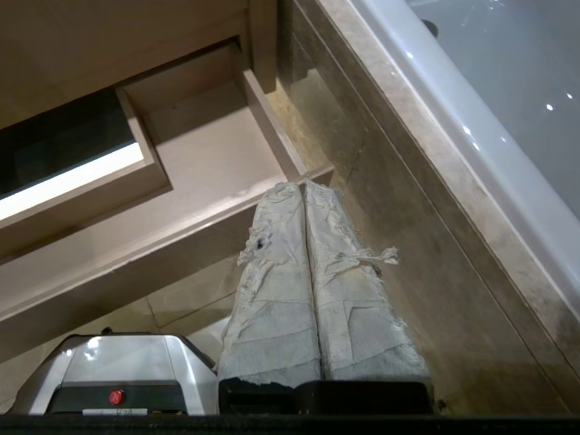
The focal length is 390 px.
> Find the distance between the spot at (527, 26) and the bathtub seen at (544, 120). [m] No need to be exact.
0.27 m.
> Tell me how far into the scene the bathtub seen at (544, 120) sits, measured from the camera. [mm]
930 mm.
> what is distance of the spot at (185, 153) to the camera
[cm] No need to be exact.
87 cm.
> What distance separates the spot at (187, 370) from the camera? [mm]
750 mm.
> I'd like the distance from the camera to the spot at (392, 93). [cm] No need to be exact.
56 cm.
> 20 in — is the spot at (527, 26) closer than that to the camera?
No.
